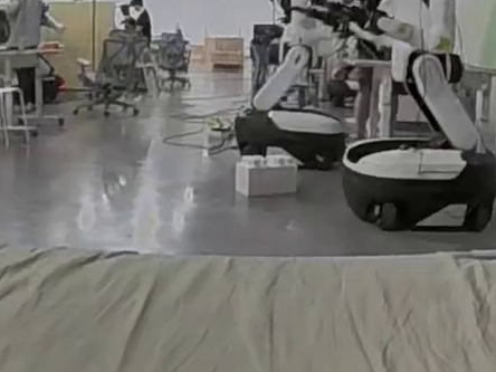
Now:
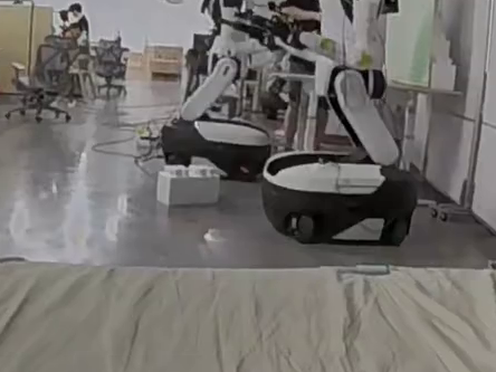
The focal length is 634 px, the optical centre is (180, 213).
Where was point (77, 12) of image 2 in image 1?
[138, 7]
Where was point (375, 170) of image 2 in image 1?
[456, 155]
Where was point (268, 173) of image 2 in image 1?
[349, 161]
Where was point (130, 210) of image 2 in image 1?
[197, 202]
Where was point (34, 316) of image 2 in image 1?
[163, 309]
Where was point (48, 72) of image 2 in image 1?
[115, 67]
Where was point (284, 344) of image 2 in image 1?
[421, 330]
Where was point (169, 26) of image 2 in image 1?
[228, 17]
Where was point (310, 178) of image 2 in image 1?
[391, 164]
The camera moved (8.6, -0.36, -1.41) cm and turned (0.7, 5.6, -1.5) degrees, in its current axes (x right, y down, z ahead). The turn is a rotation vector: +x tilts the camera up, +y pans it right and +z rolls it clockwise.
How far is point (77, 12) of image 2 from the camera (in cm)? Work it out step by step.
Same point in image 1: (138, 7)
Lens distortion: too large to triangulate
Estimated depth ~ 673.0 cm
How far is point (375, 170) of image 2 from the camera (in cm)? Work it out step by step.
Same point in image 1: (456, 155)
Lens distortion: too large to triangulate
Estimated depth ~ 279.0 cm
